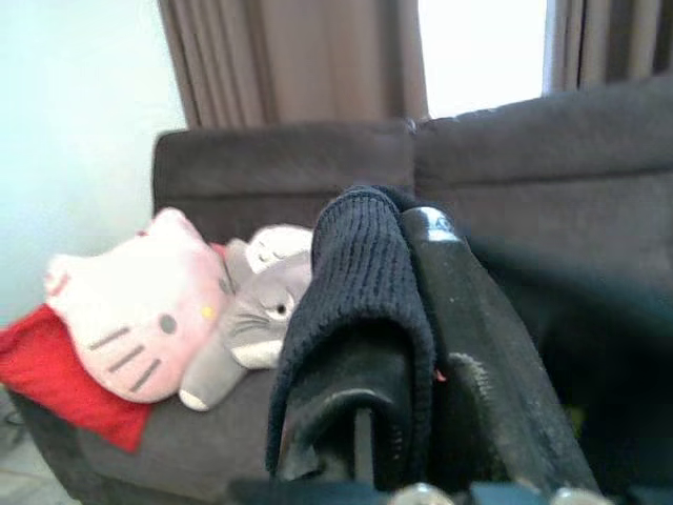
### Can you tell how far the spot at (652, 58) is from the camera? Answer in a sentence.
Relative to the camera, the spot at (652, 58) sits at a depth of 1.05m.

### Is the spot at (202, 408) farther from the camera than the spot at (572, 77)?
No

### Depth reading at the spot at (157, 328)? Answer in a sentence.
The spot at (157, 328) appears at a camera distance of 0.84m.

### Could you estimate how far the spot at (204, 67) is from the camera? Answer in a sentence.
From where the picture was taken, the spot at (204, 67) is about 1.49m away.

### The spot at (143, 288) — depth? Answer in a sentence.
The camera is separated from the spot at (143, 288) by 0.86m.

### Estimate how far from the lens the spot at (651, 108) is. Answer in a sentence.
The spot at (651, 108) sits 0.96m from the camera.

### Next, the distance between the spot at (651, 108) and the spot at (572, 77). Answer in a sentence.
In the real scene, the spot at (651, 108) and the spot at (572, 77) are separated by 0.23m, point to point.

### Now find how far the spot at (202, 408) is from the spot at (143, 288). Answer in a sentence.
Measured in 3D, the distance from the spot at (143, 288) to the spot at (202, 408) is 0.27m.

